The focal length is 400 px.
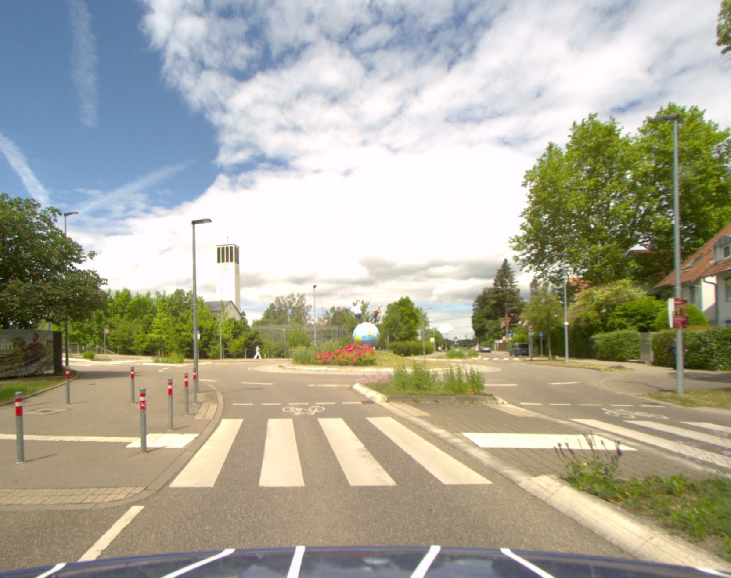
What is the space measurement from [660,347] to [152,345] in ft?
156

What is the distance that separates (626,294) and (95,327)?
56.1 m

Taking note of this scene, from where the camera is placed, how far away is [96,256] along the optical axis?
707 inches

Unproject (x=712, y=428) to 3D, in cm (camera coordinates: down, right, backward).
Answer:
(281, 664, -874)

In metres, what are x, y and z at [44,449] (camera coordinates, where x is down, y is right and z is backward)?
(2.53, -5.15, -5.36)

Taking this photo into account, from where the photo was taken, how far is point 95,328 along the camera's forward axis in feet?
149

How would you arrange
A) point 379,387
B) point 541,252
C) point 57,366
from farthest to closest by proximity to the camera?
point 541,252 > point 57,366 > point 379,387

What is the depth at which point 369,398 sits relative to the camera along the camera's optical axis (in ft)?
36.7

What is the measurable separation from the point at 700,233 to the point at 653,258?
11.8ft

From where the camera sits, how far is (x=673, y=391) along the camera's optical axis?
1474 cm

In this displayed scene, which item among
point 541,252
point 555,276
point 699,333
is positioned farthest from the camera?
point 555,276

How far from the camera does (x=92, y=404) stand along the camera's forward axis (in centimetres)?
918

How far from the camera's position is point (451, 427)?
772cm

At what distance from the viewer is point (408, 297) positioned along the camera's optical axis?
63.2m

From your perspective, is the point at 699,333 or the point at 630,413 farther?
the point at 699,333

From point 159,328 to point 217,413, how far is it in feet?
143

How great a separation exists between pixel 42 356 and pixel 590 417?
1942 cm

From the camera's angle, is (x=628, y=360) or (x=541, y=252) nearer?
(x=628, y=360)

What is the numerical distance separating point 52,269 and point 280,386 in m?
10.7

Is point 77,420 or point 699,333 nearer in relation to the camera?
point 77,420

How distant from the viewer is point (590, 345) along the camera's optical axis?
129 feet

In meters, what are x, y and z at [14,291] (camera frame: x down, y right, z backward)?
(-0.01, -12.90, -12.88)

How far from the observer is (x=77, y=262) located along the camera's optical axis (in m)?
16.9
